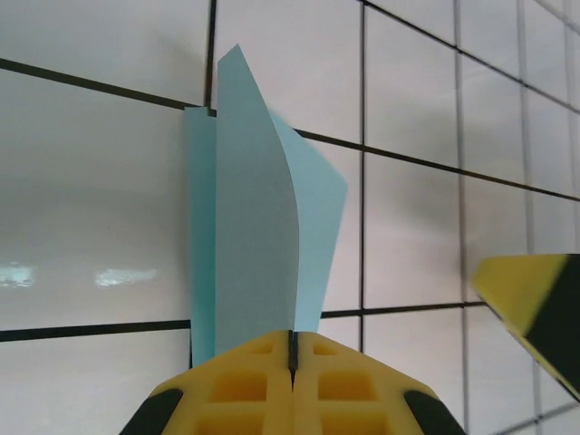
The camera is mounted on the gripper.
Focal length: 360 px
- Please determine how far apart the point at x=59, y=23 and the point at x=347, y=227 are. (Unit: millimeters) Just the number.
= 168
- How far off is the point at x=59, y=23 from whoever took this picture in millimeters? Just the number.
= 144
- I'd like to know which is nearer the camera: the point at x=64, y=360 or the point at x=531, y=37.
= point at x=64, y=360
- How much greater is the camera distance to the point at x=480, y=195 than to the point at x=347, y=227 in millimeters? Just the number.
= 73
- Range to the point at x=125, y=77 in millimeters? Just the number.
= 155
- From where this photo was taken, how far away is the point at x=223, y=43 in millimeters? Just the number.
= 180
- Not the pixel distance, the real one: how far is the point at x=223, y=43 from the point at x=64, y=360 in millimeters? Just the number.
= 159
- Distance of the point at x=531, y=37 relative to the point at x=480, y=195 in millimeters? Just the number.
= 195
